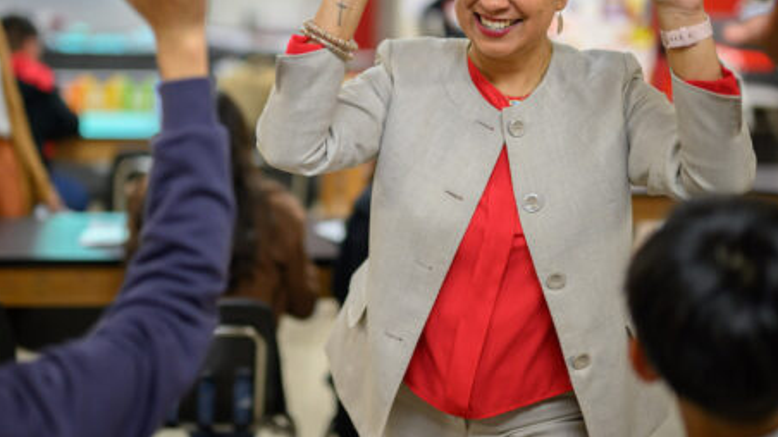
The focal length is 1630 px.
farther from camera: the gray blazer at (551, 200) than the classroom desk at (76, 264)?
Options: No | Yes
No

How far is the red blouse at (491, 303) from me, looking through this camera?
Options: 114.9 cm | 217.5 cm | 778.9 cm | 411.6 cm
217.5 cm

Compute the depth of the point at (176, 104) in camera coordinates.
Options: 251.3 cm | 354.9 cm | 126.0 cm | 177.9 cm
177.9 cm

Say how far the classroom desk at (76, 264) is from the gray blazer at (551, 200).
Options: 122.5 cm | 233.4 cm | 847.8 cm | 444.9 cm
122.5 cm

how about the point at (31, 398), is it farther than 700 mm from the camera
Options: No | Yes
Yes

